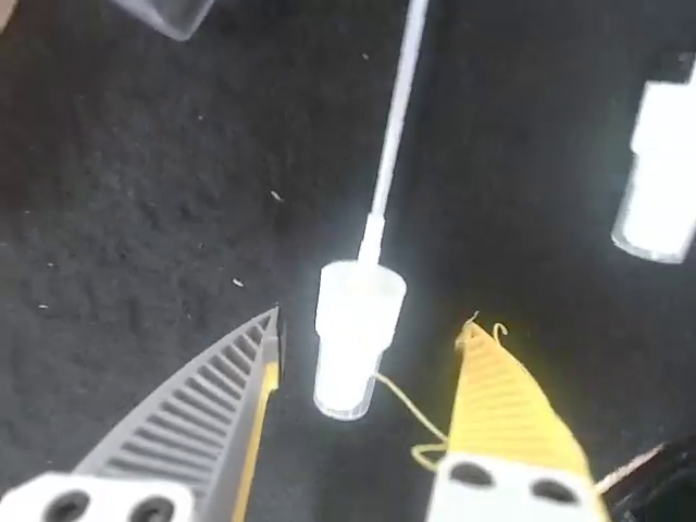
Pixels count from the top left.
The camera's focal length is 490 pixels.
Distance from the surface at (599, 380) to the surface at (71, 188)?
0.175 m
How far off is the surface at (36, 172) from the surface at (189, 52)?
0.059 m
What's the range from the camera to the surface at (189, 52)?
0.139 m
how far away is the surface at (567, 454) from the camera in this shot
0.085 m
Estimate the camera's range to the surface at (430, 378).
0.161 m
